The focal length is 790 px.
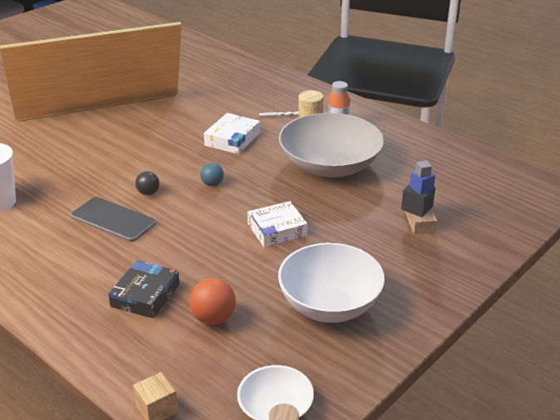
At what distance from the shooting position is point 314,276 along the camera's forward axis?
1.222 metres

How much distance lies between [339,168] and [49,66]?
0.604 m

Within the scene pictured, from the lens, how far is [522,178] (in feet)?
4.834

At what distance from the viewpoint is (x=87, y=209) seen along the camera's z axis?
1380 mm

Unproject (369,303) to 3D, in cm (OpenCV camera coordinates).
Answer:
(12.7, 13.3, 111.4)

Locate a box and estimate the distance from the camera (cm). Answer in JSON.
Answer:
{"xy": [277, 223], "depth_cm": 131.3}

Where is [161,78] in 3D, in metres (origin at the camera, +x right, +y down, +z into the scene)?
(-0.251, -0.278, 1.684)

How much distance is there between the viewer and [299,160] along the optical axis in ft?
4.673

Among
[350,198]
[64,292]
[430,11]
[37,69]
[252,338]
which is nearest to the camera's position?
[252,338]

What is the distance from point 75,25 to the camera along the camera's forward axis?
6.799 ft

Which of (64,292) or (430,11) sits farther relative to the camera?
(430,11)

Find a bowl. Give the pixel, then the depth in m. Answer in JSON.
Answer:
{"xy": [274, 391], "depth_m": 1.046}

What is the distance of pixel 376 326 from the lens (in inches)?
45.30

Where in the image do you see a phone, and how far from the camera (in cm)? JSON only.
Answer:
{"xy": [113, 218], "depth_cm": 135.8}

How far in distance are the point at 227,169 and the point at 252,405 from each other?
1.912 feet

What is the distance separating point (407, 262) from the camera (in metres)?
1.272

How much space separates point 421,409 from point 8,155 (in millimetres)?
1222

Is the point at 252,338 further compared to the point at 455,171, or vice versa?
the point at 455,171

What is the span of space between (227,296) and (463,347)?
1.272 meters

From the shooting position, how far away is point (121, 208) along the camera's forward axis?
54.41 inches

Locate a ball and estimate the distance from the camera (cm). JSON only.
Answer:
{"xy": [147, 182], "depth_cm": 140.3}
